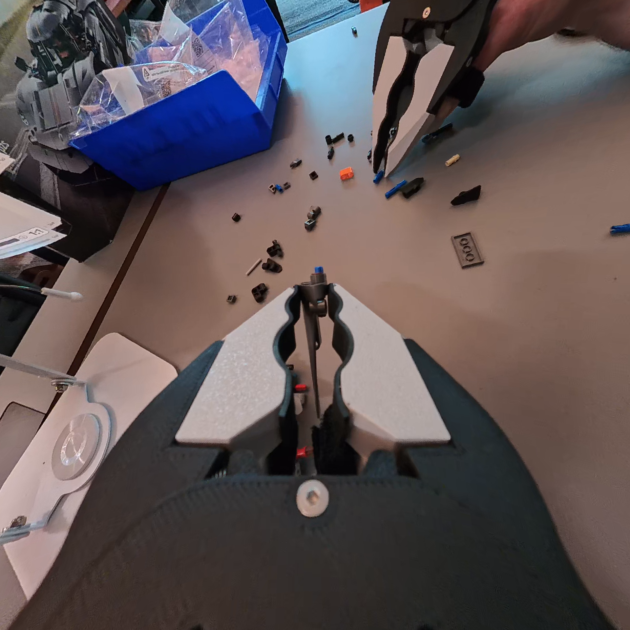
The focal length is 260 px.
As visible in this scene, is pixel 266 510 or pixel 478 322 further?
pixel 478 322

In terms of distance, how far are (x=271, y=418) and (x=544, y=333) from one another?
0.202 meters

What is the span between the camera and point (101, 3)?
441 mm

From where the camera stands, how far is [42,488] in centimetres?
27.4

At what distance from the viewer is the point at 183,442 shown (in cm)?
6.3

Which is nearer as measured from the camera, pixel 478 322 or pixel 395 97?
pixel 478 322

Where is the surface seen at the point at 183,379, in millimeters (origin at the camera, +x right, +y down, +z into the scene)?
(-39, 19, 79)

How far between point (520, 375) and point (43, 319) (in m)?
0.619

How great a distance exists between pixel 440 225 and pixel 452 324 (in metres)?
0.096

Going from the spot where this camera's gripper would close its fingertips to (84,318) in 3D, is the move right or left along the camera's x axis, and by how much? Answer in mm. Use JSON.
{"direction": "left", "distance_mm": 332}

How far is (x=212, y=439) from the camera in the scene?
6.3 centimetres

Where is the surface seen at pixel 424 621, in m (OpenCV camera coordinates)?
(0.015, 0.042, 0.037)

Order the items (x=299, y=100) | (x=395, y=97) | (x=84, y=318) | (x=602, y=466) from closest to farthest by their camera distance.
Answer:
(x=602, y=466), (x=395, y=97), (x=84, y=318), (x=299, y=100)

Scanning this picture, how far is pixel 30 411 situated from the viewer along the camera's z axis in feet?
1.121

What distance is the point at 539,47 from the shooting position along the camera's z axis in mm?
278

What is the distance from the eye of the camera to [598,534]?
13.8 centimetres

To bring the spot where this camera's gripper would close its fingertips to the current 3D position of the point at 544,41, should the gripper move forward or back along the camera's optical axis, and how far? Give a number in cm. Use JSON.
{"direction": "forward", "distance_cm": 12.7}

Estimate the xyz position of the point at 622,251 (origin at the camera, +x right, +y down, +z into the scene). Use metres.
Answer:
(0.213, -0.044, 0.182)

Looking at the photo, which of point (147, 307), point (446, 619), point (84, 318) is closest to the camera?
point (446, 619)

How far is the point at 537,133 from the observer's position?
241 millimetres

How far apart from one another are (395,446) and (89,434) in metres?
0.341

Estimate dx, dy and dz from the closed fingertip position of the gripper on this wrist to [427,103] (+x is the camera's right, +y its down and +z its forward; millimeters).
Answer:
(94, -163, 71)

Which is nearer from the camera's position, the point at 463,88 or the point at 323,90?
the point at 463,88

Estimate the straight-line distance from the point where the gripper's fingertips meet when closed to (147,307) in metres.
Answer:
0.285

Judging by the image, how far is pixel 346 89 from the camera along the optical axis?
37.1 cm

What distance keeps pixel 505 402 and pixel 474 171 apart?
0.682 feet

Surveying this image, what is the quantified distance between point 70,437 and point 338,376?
1.157ft
